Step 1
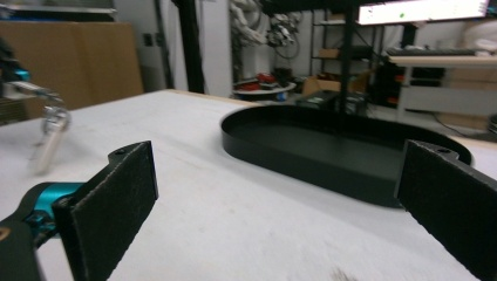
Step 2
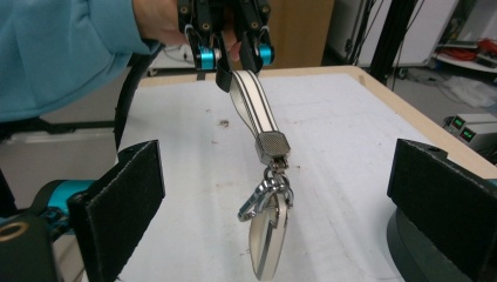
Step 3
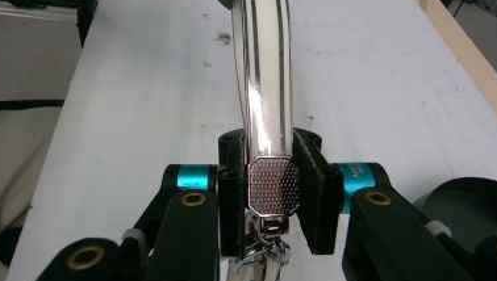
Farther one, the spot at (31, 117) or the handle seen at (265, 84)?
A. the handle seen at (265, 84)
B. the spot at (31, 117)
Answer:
B
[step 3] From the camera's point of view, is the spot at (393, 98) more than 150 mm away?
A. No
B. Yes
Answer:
B
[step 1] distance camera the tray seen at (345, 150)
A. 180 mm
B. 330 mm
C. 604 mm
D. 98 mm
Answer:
B
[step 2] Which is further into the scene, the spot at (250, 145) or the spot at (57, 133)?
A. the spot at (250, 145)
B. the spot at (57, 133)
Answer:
B
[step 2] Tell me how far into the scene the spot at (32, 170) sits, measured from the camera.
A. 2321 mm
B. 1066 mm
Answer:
B
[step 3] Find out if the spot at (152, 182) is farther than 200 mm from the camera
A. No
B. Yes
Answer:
B
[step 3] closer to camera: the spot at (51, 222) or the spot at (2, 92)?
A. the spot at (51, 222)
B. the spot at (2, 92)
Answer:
A
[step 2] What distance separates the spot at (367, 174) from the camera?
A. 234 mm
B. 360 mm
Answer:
B
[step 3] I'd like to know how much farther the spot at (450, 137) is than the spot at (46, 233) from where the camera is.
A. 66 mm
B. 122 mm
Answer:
B
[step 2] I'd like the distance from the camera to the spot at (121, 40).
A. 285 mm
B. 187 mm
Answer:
A
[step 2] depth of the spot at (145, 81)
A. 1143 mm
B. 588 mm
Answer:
B
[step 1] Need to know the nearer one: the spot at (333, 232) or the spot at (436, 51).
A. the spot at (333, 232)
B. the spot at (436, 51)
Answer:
A
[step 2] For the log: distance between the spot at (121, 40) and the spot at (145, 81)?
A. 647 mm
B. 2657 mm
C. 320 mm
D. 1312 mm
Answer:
C
